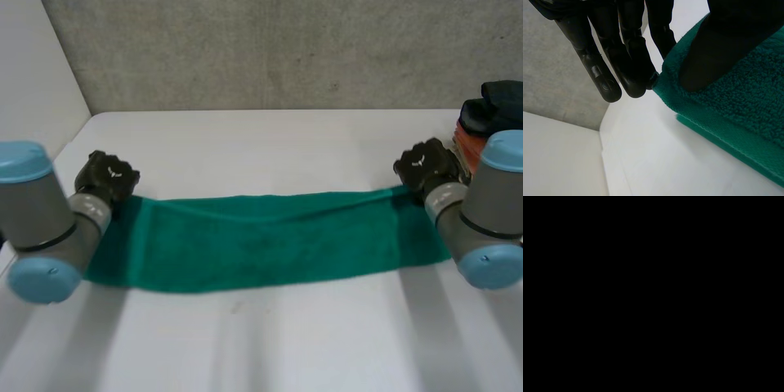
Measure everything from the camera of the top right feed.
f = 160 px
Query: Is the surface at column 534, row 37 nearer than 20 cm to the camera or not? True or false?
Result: False
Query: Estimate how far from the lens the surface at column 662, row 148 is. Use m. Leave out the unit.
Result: 0.268
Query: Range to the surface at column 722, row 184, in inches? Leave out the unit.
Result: 6.6
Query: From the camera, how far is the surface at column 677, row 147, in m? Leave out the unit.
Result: 0.240
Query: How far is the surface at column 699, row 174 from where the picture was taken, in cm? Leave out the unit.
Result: 19.3
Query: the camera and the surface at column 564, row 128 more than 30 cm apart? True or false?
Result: True
